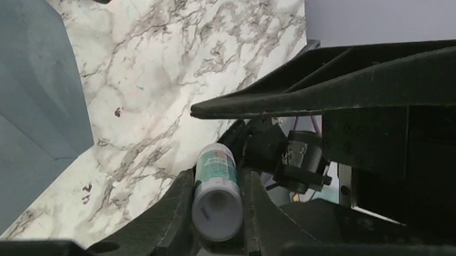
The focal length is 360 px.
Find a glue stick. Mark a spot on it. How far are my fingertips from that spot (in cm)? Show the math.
Where the fingertips would meet: pixel (221, 179), depth ~ 14.9 cm
Glue stick: pixel (217, 206), depth ~ 10.2 cm
Ahead = object depth - fingertip depth = 10.2 - 14.9 = -4.7 cm
Right of the fingertips ~ 0.1 cm
Down from the fingertips ~ 0.2 cm
Total distance = sqrt(ahead**2 + right**2 + down**2) = sqrt((-4.7)**2 + 0.1**2 + 0.2**2) = 4.7 cm
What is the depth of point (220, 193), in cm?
12.0
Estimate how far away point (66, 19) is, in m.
0.290
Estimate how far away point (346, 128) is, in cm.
18.3
